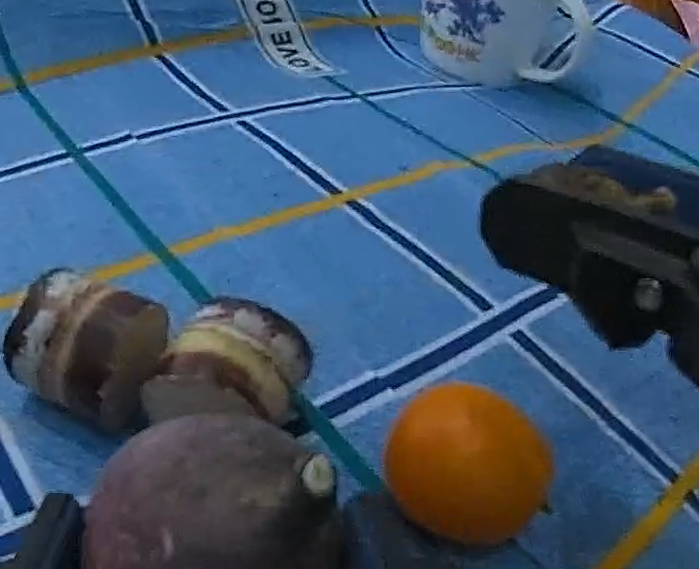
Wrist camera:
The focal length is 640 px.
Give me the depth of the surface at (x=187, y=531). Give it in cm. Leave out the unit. 9.0
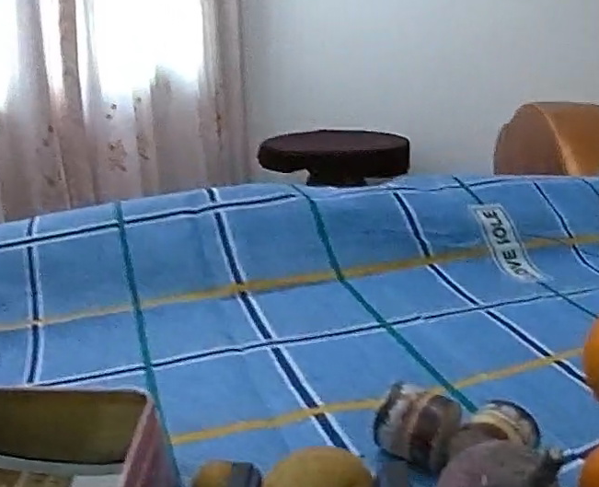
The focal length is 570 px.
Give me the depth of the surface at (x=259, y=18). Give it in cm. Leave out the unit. 251.9
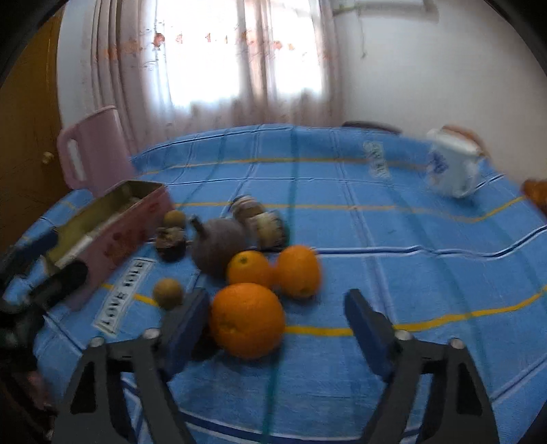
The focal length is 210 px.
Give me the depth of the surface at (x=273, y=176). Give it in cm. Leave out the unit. 32.9
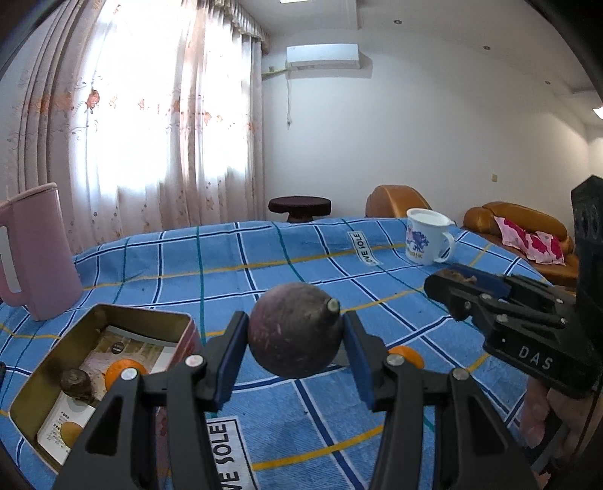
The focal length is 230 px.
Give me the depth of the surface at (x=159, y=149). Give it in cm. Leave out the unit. 106.5
